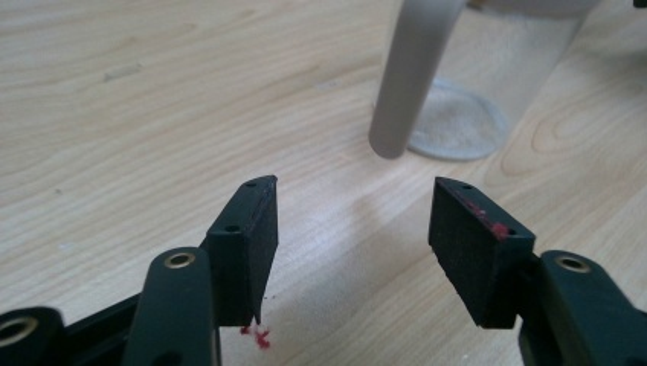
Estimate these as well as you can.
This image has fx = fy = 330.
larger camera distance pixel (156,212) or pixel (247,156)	pixel (247,156)
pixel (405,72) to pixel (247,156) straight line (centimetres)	8.8
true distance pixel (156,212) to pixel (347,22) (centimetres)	20.8
